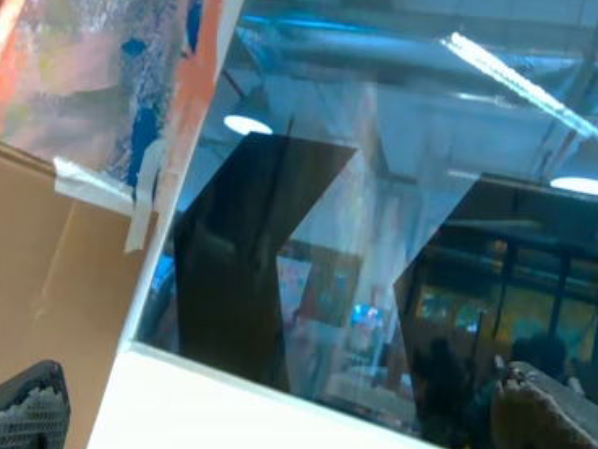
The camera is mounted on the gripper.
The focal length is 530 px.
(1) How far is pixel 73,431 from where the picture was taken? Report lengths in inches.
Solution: 32.0 inches
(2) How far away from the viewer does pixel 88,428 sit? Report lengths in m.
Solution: 0.846 meters
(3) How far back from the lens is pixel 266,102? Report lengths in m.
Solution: 0.957 meters
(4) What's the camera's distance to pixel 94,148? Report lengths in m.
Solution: 0.730 meters
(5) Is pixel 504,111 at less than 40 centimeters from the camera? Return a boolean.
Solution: false
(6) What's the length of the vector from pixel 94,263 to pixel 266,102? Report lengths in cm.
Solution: 41.4 centimeters
